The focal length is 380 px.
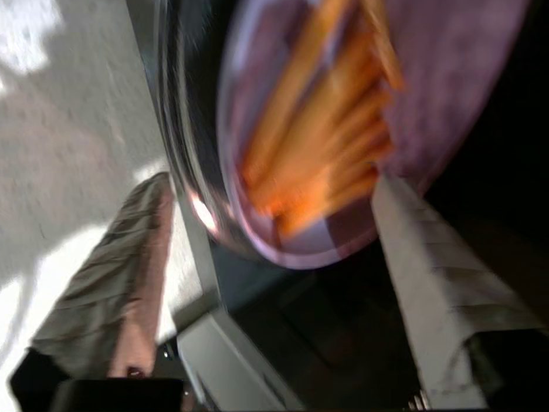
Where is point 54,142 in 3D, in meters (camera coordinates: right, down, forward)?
(-0.109, -0.031, 0.180)

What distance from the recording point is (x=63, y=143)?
0.600 feet

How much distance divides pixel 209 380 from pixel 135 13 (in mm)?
244

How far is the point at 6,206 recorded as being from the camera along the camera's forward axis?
18.1 cm

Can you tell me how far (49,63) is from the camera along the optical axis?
16.0 centimetres

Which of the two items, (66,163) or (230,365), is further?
(230,365)

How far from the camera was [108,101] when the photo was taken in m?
0.187

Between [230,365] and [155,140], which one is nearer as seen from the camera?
[155,140]

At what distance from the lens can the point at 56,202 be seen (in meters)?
0.198

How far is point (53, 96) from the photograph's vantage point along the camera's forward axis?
0.169 meters

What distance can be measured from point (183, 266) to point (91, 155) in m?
0.128

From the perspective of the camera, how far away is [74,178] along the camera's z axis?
197mm

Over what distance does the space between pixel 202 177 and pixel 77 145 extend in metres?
0.087

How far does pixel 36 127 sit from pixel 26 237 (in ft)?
0.214

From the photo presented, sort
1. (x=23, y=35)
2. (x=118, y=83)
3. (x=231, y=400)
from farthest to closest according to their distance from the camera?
1. (x=231, y=400)
2. (x=118, y=83)
3. (x=23, y=35)

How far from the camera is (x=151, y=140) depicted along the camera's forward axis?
0.709 ft

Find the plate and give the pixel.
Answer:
[450,65]

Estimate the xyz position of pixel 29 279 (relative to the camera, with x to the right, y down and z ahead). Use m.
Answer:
(-0.145, 0.044, 0.212)
